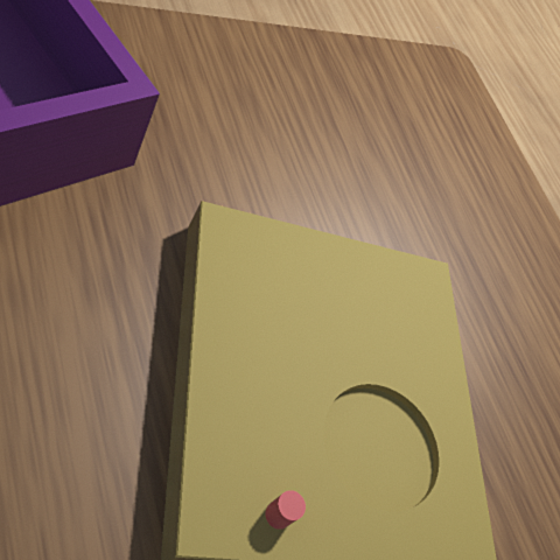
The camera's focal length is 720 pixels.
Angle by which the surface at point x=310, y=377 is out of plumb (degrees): 90
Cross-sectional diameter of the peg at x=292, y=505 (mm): 10
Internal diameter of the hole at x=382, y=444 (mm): 50
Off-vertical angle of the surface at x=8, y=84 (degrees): 90
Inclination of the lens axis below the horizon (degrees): 50
